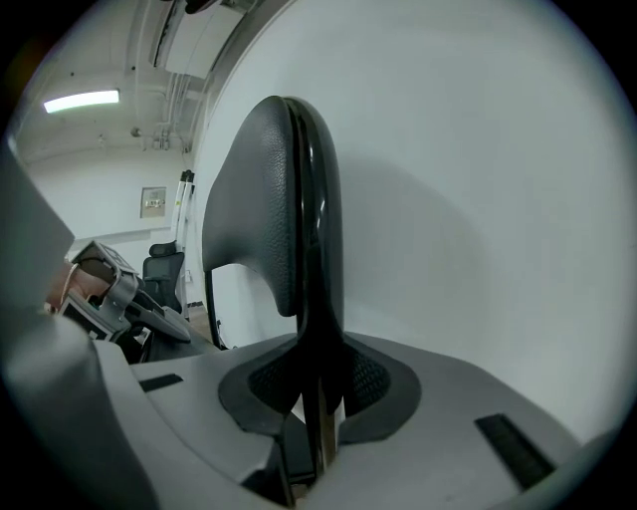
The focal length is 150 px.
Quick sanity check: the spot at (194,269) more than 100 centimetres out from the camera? yes
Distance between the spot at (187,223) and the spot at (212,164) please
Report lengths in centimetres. 144.1 centimetres
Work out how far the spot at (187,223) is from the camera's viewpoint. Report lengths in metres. 1.561 metres
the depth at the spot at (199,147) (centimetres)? 120.2 centimetres
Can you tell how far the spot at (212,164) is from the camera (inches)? 26.5 inches
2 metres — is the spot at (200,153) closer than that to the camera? yes
